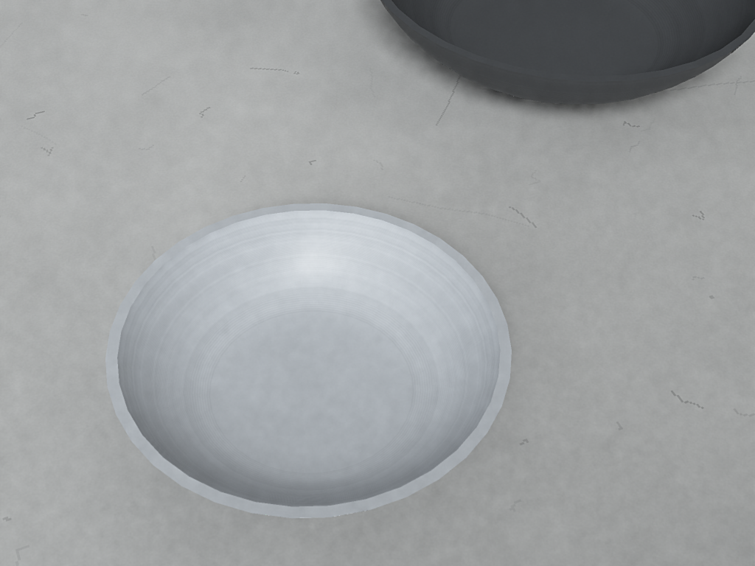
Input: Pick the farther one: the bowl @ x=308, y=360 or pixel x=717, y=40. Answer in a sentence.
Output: Of the bowl @ x=308, y=360 and pixel x=717, y=40, the more remote from the camera is pixel x=717, y=40.
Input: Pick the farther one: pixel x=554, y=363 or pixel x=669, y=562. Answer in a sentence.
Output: Of pixel x=554, y=363 and pixel x=669, y=562, the more remote from the camera is pixel x=554, y=363.
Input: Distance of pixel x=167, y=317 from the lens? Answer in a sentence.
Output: In this image, the depth of pixel x=167, y=317 is roughly 0.300 m.
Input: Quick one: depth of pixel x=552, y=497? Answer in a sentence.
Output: Along the camera's viewing axis, pixel x=552, y=497 is 0.280 m out.
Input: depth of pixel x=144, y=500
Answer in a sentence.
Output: The estimated depth of pixel x=144, y=500 from the camera is 0.277 m.
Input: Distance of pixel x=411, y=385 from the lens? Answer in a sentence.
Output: From where the picture was taken, pixel x=411, y=385 is about 0.299 m away.
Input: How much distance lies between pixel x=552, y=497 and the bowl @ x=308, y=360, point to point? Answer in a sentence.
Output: The vector from pixel x=552, y=497 to the bowl @ x=308, y=360 has a length of 0.077 m.
